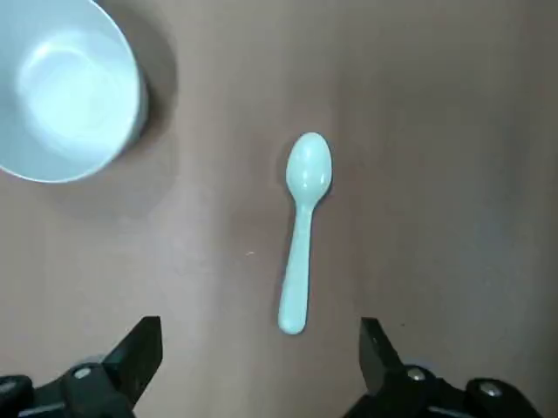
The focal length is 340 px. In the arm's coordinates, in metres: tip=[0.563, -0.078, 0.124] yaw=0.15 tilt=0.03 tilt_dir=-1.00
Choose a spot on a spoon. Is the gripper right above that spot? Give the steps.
Spoon: at (309, 165)
Where the gripper would land: (271, 251)
Gap right in the picture: about 0.030 m
Gap up in the picture: about 0.070 m
Picture right, in the arm's axes = (cos(yaw), sin(yaw)) = (cos(0.15), sin(0.15)) = (0.989, 0.149)
Picture up, in the arm's axes = (-sin(yaw), cos(yaw)) = (-0.149, 0.989)
Move = gap right * picture right + gap up * picture up = 0.030 * (0.989, 0.149) + 0.070 * (-0.149, 0.989) = (0.019, 0.074) m
Goal = tip + move = (0.563, -0.078) + (0.019, 0.074) = (0.582, -0.004) m
Length of the move = sqrt(0.019^2 + 0.074^2) = 0.076 m
Lined up (within 0.02 m)? 0.076 >= 0.02, so no
